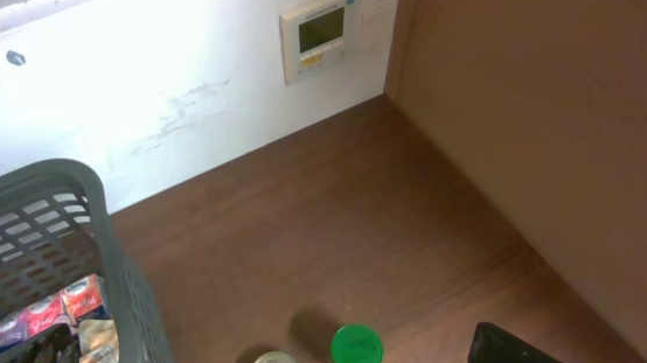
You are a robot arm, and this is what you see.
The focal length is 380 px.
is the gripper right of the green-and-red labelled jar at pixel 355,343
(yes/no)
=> No.
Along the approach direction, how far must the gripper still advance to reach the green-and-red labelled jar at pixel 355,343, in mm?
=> 293 mm.
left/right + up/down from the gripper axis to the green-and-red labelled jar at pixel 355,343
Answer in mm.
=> 99 mm to the right and 290 mm down.
